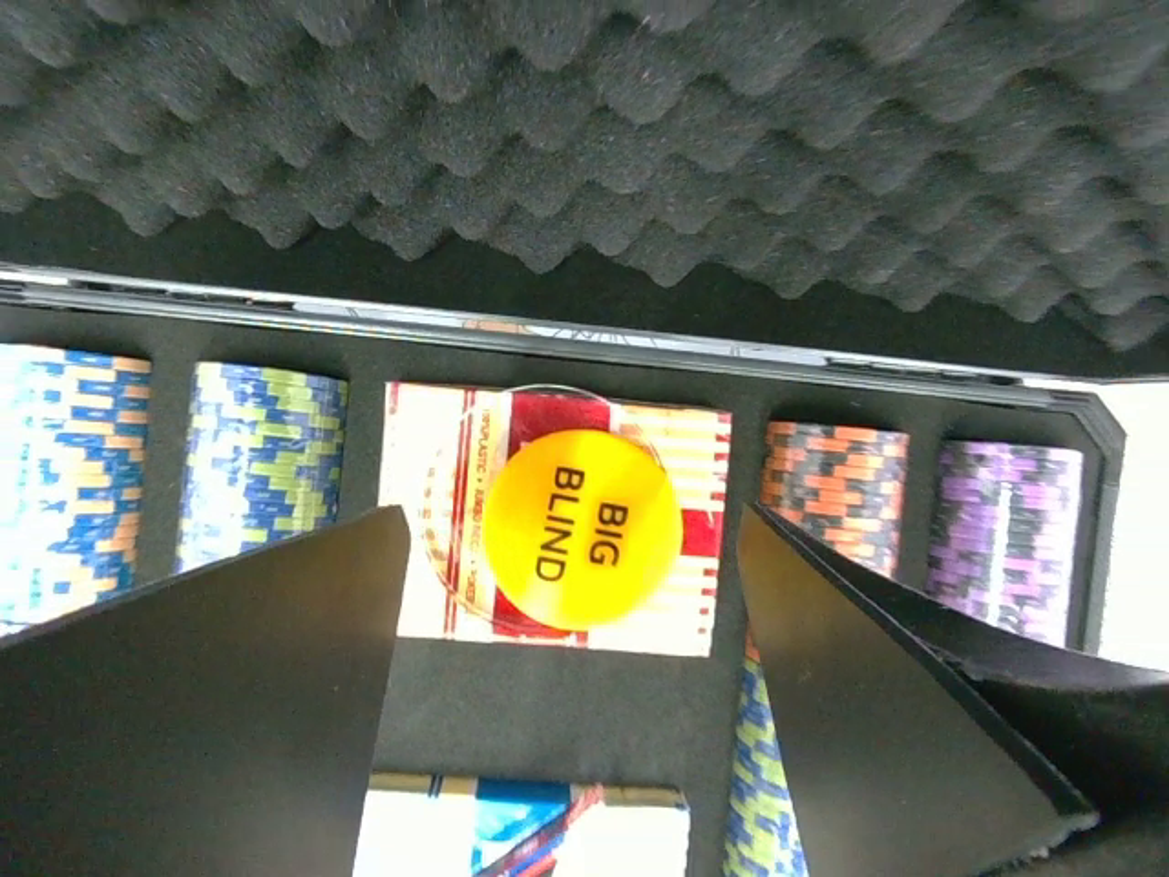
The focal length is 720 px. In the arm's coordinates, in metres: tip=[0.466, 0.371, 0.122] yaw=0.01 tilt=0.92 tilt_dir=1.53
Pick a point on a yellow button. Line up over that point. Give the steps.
Yellow button: pixel (581, 516)
Where the gripper would land: (564, 516)
Error right in the picture ≈ 0.004 m
Error up in the picture ≈ 0.000 m
Picture right, in the arm's axes = (cos(yaw), sin(yaw)) = (cos(0.01), sin(0.01)) = (1.000, 0.010)
Picture up, in the arm's axes = (-sin(yaw), cos(yaw)) = (-0.010, 1.000)
Move = error right · picture right + error up · picture up = 0.004 · (1.000, 0.010) + 0.000 · (-0.010, 1.000) = (0.004, 0.000) m
New position = tip + move = (0.466, 0.371) + (0.004, 0.000) = (0.470, 0.371) m
Length of the move = √(0.004² + 0.000²) = 0.004 m
Lined up to begin with (within 0.02 m)? 0.004 < 0.02, so yes
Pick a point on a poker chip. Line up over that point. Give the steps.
Poker chip: pixel (265, 437)
Where the gripper would land: (564, 516)
Error right in the picture ≈ -0.073 m
Error up in the picture ≈ 0.020 m
Picture right, in the arm's axes = (cos(yaw), sin(yaw)) = (cos(0.01), sin(0.01)) = (1.000, 0.010)
Picture up, in the arm's axes = (-sin(yaw), cos(yaw)) = (-0.010, 1.000)
Move = error right · picture right + error up · picture up = -0.073 · (1.000, 0.010) + 0.020 · (-0.010, 1.000) = (-0.073, 0.019) m
New position = tip + move = (0.466, 0.371) + (-0.073, 0.019) = (0.393, 0.390) m
Length of the move = √((-0.073)² + 0.019²) = 0.075 m
Lined up to begin with (within 0.02 m)? 0.075 ≥ 0.02, so no
